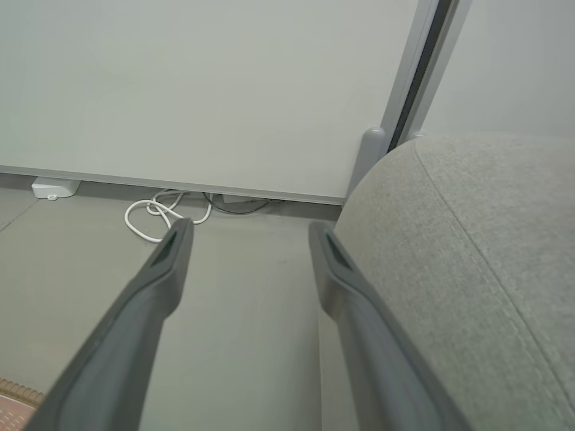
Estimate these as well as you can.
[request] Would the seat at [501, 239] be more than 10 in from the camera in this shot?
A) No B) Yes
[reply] A
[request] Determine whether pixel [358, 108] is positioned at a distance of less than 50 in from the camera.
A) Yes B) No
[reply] A
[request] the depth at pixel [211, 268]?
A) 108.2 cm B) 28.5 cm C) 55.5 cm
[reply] C
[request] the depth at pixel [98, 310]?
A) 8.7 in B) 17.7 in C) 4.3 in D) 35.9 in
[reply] B
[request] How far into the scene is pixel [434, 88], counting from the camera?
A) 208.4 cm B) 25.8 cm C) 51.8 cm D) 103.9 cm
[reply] C
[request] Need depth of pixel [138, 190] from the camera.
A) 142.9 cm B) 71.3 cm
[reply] B
